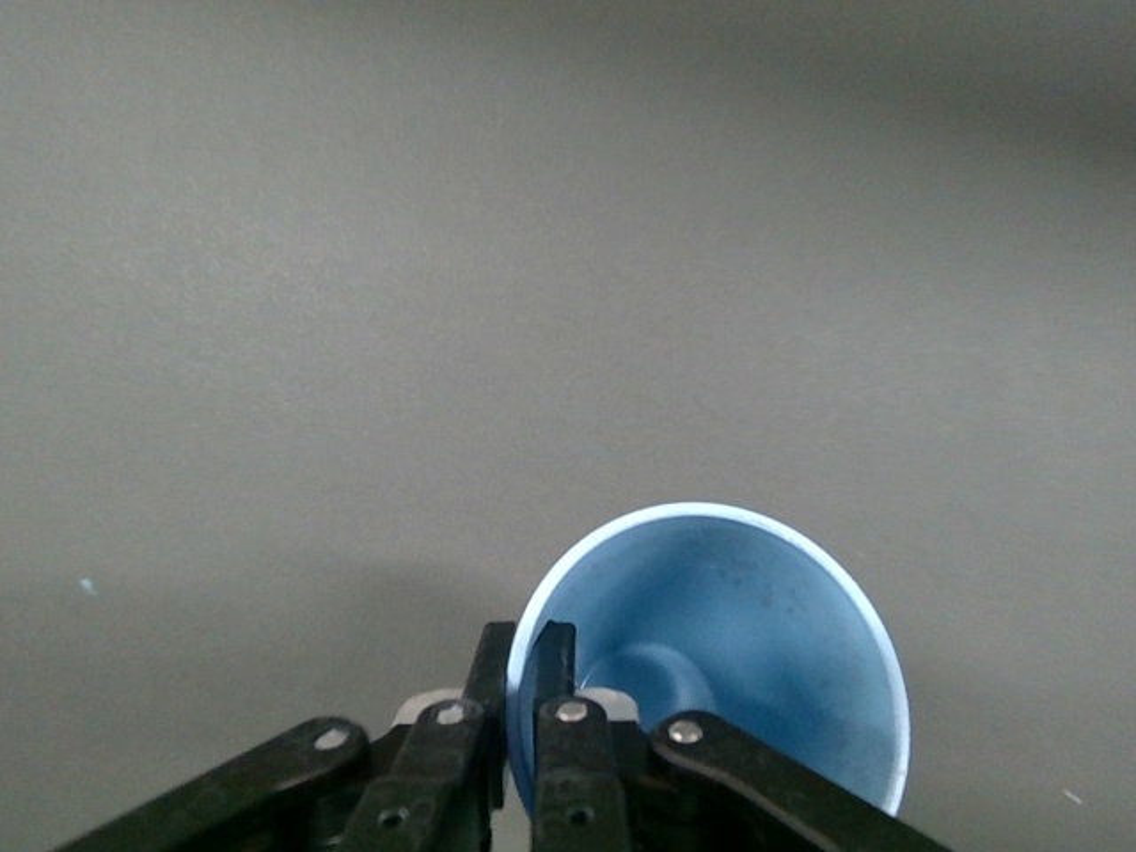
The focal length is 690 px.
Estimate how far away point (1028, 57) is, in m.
0.331
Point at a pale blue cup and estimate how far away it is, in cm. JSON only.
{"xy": [700, 604], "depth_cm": 20.3}
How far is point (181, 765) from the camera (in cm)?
28.8
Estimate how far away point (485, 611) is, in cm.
29.9
